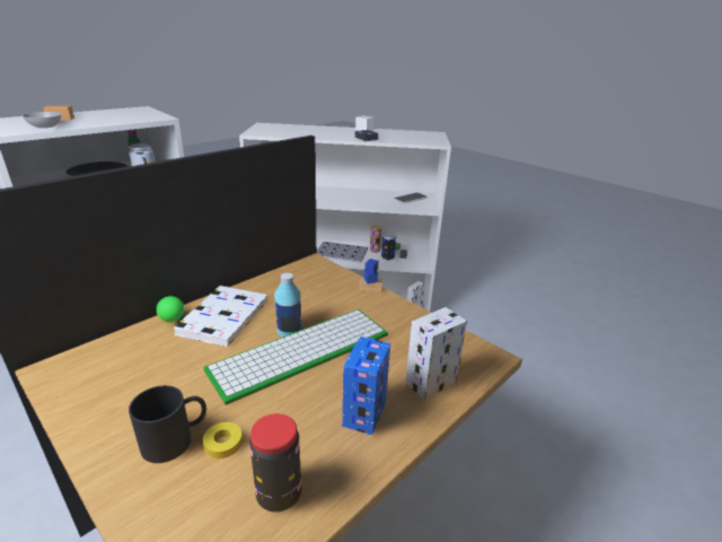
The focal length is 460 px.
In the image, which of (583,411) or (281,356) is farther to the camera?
(583,411)

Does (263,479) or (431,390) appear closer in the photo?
(263,479)

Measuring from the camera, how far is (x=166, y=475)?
2.639 ft

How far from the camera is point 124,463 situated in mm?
823

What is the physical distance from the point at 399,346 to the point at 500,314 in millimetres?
1422

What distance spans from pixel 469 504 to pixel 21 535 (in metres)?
1.330

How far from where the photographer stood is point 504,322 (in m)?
2.356

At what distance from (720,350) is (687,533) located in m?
1.172

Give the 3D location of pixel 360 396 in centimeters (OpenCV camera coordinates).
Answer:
(-0.1, 23.6, 86.1)

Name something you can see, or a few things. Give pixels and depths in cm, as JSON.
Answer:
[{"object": "ball", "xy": [170, 309], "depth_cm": 116.4}, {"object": "mug", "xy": [165, 431], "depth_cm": 79.7}, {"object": "jar", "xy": [275, 462], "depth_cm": 69.0}]

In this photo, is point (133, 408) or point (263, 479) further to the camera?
point (133, 408)

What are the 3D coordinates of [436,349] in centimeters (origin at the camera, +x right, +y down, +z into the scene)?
(15.2, 15.9, 93.1)

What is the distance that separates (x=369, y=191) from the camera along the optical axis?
88.59 inches

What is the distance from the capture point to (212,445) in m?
0.842

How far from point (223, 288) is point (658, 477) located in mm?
1578

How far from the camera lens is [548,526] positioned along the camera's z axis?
55.23 inches

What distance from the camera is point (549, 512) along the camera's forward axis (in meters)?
1.445

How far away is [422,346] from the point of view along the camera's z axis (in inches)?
37.08
